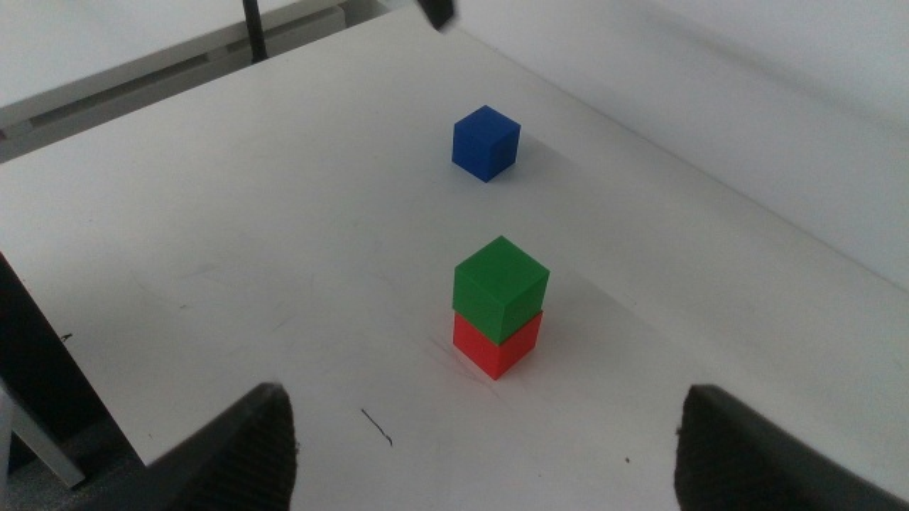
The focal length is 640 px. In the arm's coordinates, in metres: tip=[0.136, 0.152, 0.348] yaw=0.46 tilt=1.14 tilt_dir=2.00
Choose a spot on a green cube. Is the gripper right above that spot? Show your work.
Green cube: at (500, 277)
Where the gripper would land: below the image
Gap right in the image ≈ 0.042 m
Gap up in the image ≈ 0.259 m
Image right, in the arm's axes = (cos(yaw), sin(yaw)) = (cos(0.46), sin(0.46)) = (0.896, 0.444)
Image up, in the arm's axes = (-sin(yaw), cos(yaw)) = (-0.444, 0.896)
Move = gap right × image right + gap up × image up = 0.042 × (0.896, 0.444) + 0.259 × (-0.444, 0.896) = (-0.077, 0.251) m
Target = tip + move = (0.136, 0.152) + (-0.077, 0.251) = (0.059, 0.403) m
Distance to move = √((-0.077)² + 0.251²) = 0.263 m
Lined up (within 0.02 m)? 0.263 ≥ 0.02, so no
